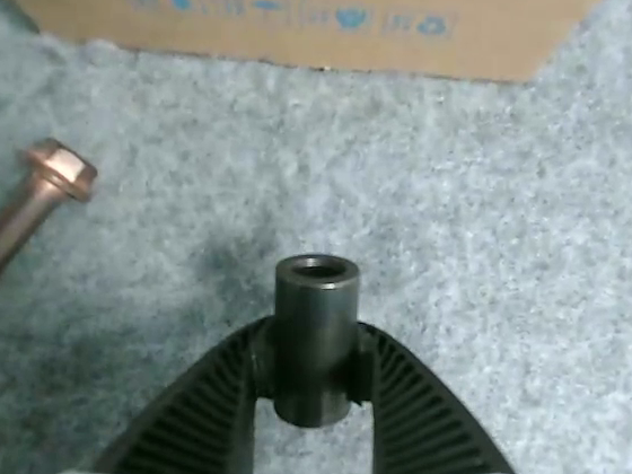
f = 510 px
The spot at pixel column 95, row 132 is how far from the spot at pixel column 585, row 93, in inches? I get 6.1 in.
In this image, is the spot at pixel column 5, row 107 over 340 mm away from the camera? Nope
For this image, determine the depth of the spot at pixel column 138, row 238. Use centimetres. About 14.7 cm from the camera.
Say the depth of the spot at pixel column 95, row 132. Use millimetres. I'd estimate 154 mm.
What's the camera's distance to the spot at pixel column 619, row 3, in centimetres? I'd estimate 17.2 cm.
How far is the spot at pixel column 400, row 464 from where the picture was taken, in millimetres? The depth is 82 mm.
